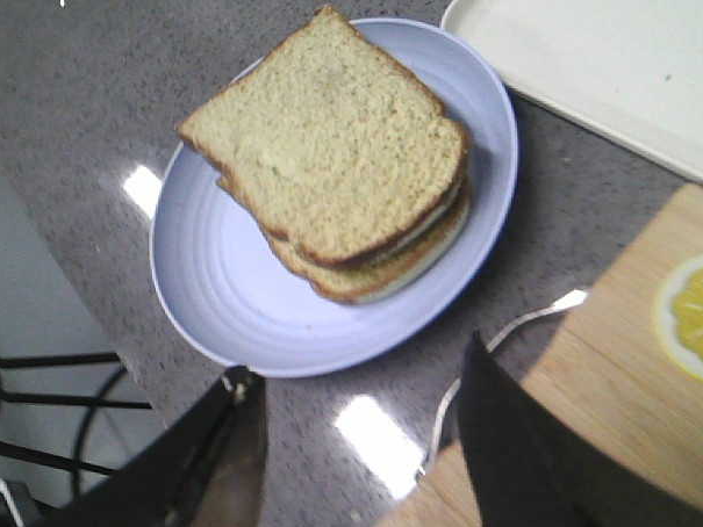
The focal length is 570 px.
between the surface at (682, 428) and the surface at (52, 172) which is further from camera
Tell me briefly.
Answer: That would be the surface at (52, 172).
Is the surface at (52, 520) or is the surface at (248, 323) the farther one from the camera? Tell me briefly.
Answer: The surface at (248, 323) is further.
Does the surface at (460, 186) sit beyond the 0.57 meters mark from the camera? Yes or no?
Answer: No.
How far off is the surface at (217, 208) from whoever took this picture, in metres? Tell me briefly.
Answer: 0.367 meters.
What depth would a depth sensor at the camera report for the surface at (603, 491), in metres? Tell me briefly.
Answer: Approximately 0.069 meters.
